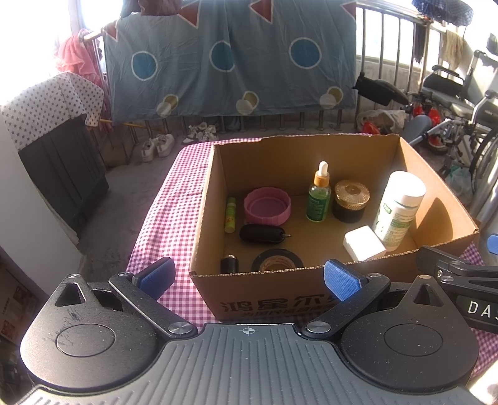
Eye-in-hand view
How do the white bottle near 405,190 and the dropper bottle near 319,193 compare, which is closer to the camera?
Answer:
The white bottle
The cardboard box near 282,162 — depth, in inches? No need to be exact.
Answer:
Approx. 13 inches
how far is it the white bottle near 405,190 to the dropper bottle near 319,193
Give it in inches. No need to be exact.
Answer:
Approx. 5 inches
